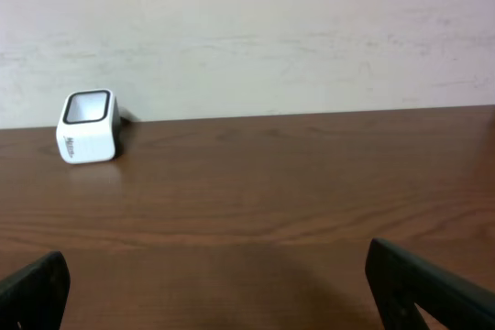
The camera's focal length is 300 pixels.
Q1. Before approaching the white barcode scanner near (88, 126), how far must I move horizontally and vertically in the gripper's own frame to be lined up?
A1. 19.1cm to the left and 6.9cm down

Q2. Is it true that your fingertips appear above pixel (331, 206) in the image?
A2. no

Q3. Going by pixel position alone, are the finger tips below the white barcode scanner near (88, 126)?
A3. yes

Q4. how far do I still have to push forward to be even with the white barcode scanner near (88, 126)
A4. roughly 37.3cm

